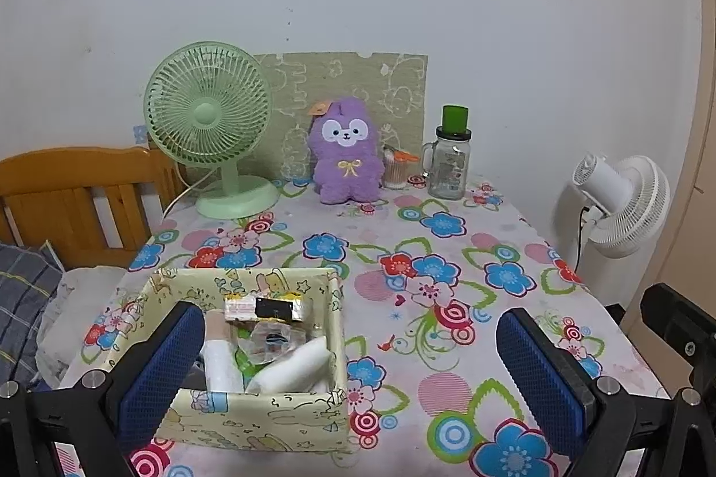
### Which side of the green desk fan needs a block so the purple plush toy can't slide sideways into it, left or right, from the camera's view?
Right.

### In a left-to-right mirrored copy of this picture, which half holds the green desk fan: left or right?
Right.

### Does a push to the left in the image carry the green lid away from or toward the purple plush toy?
Toward.

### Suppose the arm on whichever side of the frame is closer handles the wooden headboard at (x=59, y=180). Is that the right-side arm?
No.

